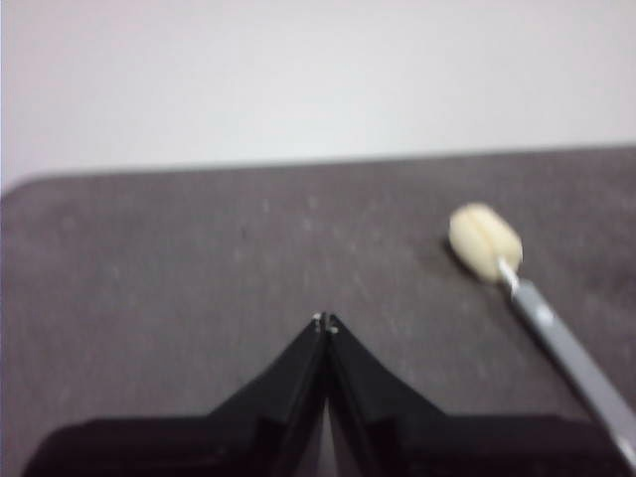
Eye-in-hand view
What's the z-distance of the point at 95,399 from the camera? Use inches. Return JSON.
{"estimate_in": 11.6}
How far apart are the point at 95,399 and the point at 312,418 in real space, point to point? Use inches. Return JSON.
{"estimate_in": 9.7}
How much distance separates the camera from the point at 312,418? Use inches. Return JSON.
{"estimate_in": 4.1}
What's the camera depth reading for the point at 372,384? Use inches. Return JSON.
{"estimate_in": 3.5}
